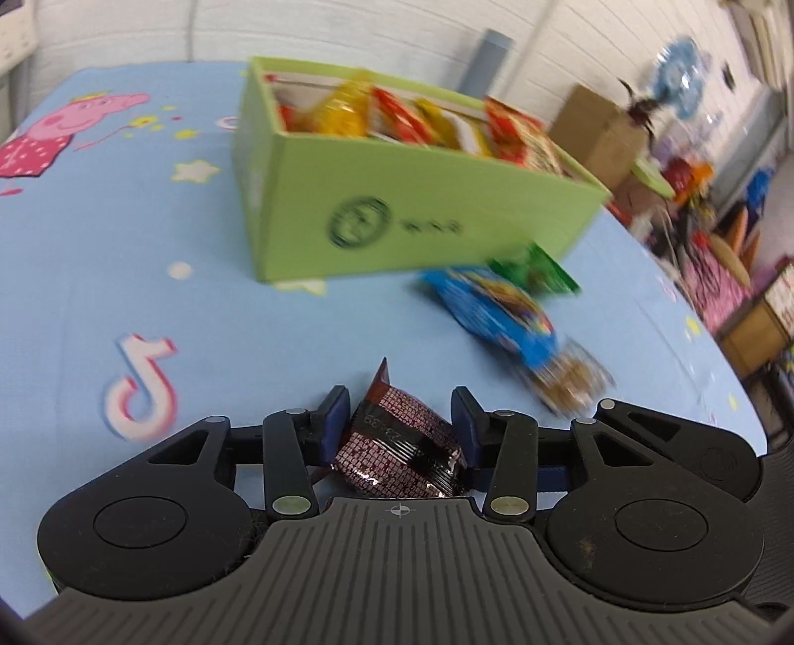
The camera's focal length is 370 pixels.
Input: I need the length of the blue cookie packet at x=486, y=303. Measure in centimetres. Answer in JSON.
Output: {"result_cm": 9.5}
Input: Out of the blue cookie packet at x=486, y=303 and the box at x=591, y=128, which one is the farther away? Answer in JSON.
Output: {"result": "box"}
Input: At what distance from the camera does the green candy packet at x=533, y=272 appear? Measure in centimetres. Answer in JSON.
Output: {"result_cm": 26.0}
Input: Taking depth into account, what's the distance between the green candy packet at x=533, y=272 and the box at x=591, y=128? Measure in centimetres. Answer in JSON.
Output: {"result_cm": 77.1}
